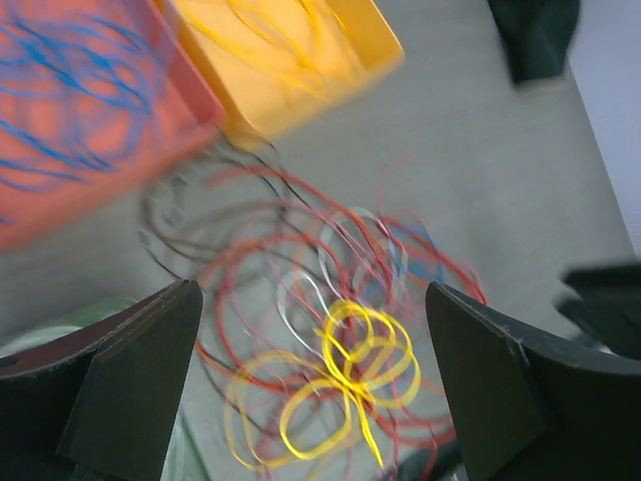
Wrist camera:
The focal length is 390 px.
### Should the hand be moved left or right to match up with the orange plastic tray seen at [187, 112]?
Left

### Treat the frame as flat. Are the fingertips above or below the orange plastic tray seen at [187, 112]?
Below

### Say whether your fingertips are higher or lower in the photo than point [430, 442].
Higher

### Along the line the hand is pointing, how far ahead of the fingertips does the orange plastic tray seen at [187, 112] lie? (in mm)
216 millimeters

